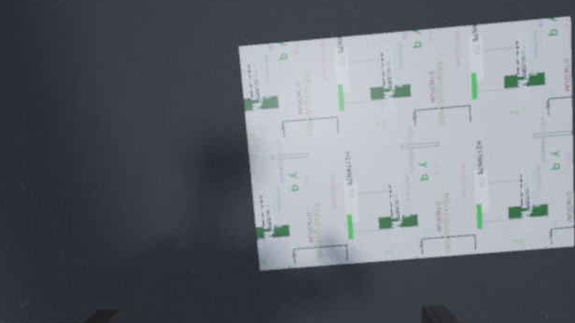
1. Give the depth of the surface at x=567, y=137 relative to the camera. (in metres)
0.387
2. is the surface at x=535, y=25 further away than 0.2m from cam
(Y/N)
Y
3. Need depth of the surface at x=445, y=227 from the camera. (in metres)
0.396
